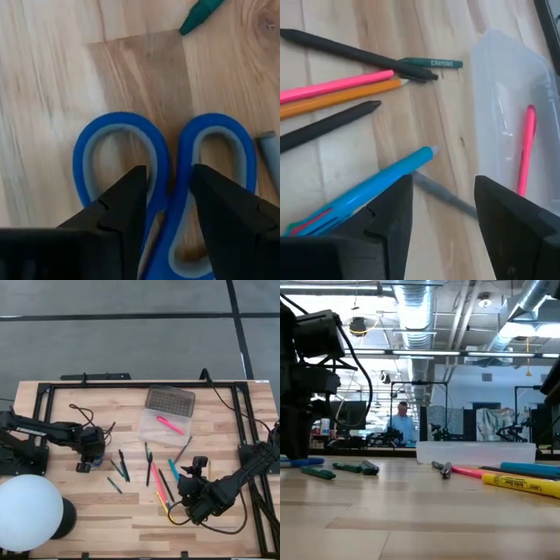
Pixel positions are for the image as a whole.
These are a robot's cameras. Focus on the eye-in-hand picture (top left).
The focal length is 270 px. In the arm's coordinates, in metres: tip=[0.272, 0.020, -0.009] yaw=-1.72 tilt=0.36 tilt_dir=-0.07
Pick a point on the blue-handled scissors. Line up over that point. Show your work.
Blue-handled scissors: pixel (163, 154)
Spot straight below the gripper: (173, 178)
Error right in the picture ≈ -0.003 m
Error up in the picture ≈ 0.010 m
Picture right, in the arm's axes = (cos(yaw), sin(yaw)) = (cos(-1.72), sin(-1.72)) = (-0.149, -0.989)
Picture up, in the arm's axes = (-sin(yaw), cos(yaw)) = (0.989, -0.149)
Move = error right × picture right + error up × picture up = -0.003 × (-0.149, -0.989) + 0.010 × (0.989, -0.149) = (0.010, 0.001) m
Goal = tip + move = (0.272, 0.020) + (0.010, 0.001) = (0.282, 0.021) m
Length of the move = √(0.010² + 0.001²) = 0.010 m
Lined up to begin with (within 0.02 m)? 0.010 < 0.02, so yes
